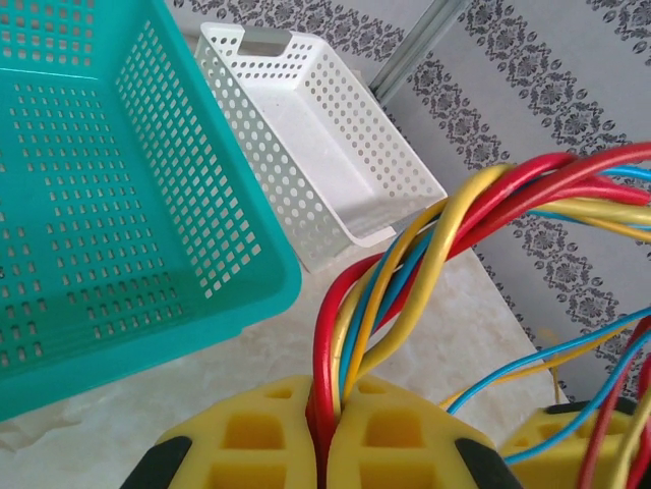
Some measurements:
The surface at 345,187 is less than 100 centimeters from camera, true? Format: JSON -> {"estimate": true}
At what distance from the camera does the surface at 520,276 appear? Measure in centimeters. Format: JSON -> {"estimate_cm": 66.4}
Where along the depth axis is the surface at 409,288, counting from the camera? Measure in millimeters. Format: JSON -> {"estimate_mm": 72}
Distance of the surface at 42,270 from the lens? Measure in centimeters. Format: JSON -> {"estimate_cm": 28.7}
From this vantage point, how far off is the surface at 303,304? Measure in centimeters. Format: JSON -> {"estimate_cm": 40.4}
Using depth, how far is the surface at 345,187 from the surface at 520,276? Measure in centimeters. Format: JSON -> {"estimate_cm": 35.0}
